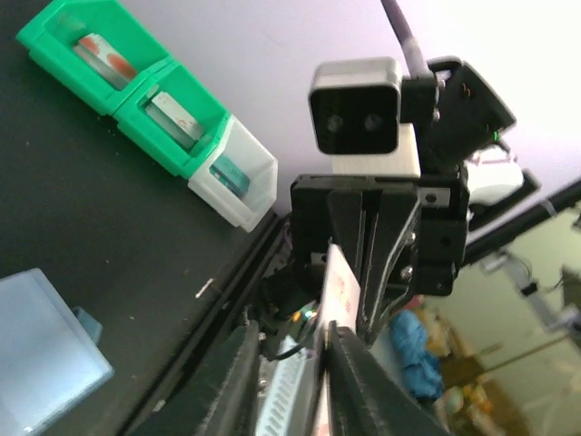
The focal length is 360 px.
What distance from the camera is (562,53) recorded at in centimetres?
60.7

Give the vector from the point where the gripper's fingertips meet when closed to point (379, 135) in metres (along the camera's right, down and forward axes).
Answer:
(0.044, -0.075, 0.083)

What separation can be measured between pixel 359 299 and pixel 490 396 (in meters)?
2.817

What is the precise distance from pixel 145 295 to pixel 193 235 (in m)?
0.130

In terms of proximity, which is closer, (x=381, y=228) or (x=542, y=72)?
(x=381, y=228)

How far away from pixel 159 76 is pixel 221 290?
29.6 cm

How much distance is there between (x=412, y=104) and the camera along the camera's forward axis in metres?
0.166

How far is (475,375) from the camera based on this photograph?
7.844 ft

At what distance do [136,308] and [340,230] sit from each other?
0.251 meters

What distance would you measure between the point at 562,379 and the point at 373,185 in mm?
2862

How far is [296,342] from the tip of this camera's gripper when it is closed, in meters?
0.438

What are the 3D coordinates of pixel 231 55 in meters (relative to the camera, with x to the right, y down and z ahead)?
(-0.118, -0.326, 0.703)

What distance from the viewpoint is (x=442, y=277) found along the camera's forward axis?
20.5 centimetres

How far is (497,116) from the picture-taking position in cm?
22.5

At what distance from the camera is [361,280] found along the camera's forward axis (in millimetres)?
156

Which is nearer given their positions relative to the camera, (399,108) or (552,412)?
(399,108)

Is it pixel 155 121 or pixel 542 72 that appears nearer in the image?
pixel 155 121

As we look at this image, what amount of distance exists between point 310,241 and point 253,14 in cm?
61.1

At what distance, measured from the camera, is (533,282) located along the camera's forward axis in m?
0.729

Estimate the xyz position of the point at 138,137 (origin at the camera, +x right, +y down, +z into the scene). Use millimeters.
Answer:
(-198, -108, 460)

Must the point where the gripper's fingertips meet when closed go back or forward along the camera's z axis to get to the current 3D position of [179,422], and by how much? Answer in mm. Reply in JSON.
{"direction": "back", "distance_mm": 45}

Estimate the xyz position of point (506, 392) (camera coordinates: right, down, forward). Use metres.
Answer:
(1.465, 1.175, 2.407)

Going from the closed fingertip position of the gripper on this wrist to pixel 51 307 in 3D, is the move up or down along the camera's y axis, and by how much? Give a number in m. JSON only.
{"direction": "down", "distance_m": 0.030}

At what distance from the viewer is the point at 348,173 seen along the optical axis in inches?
8.27

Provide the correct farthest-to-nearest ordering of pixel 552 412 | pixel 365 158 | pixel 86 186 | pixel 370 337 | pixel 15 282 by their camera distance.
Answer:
pixel 552 412
pixel 86 186
pixel 15 282
pixel 365 158
pixel 370 337

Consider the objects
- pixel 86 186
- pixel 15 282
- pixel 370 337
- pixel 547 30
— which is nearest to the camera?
pixel 370 337

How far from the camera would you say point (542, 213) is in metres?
0.673
